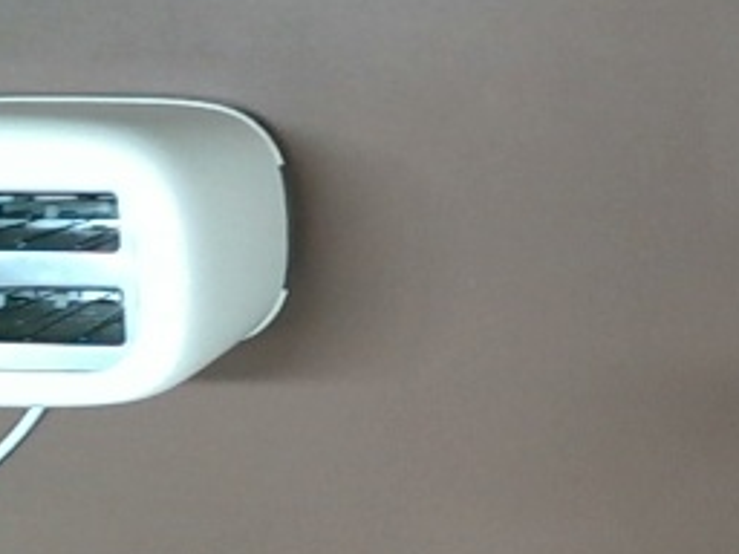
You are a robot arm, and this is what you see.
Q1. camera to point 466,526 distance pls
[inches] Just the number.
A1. 26.1

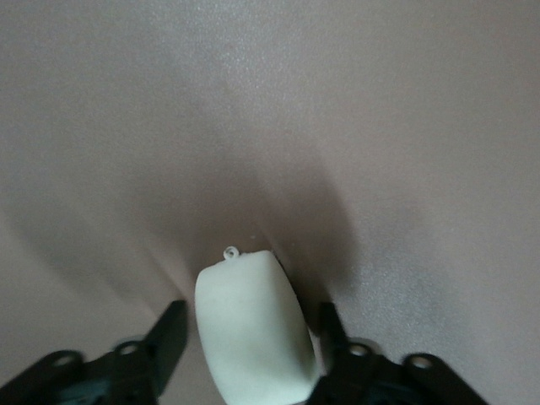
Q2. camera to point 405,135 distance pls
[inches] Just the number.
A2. 5.3

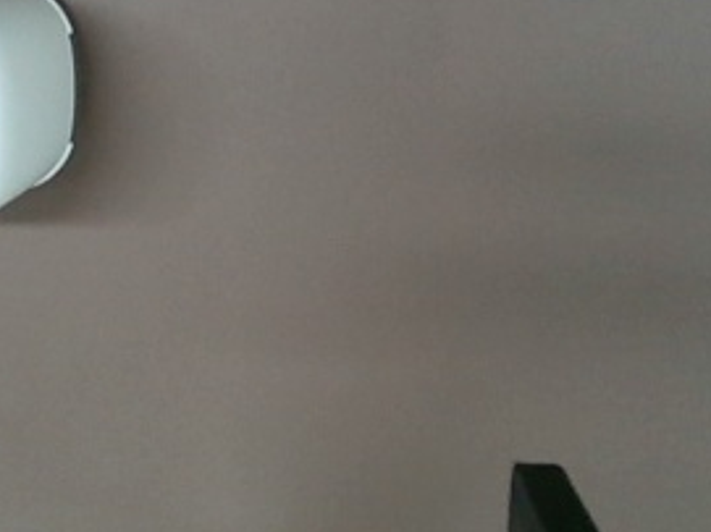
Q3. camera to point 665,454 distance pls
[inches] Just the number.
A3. 28.2

